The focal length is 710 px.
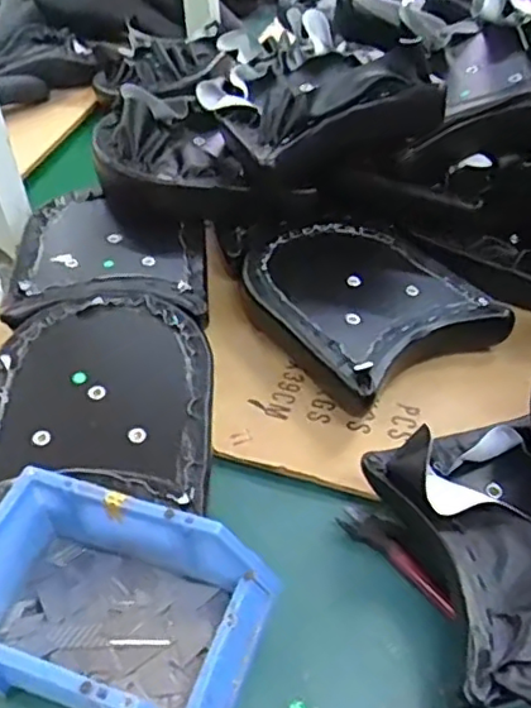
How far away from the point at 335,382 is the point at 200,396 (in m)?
0.106

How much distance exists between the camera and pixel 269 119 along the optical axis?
0.611 metres

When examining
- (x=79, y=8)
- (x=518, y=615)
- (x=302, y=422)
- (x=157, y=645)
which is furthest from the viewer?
(x=79, y=8)

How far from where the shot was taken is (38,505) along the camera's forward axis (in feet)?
1.612

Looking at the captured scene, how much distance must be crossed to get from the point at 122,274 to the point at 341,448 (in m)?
0.253

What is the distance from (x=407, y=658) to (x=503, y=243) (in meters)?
0.414

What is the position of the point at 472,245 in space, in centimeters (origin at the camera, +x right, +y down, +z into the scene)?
(20.8, -10.9, 70.8)

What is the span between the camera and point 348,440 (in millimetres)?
571

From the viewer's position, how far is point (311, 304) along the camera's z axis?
2.041 ft

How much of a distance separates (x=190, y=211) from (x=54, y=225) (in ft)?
0.440

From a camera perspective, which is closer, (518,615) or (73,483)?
(518,615)

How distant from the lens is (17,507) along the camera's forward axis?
1.547ft

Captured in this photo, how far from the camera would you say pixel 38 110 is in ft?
3.416

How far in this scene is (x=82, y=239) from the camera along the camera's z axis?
69.2cm

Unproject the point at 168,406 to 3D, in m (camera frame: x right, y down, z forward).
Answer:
(-0.073, 0.040, 0.543)

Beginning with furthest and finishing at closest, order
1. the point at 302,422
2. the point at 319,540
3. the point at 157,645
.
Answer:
the point at 302,422 → the point at 319,540 → the point at 157,645

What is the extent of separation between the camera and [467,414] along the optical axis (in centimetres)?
56.6

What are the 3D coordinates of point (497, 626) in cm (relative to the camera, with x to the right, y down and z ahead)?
(13.6, 16.0, 41.4)

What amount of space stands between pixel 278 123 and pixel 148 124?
0.170m

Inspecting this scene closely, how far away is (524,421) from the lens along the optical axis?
48.1 cm

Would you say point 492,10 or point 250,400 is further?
point 492,10

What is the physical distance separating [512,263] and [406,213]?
116 mm

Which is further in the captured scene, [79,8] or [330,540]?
[79,8]
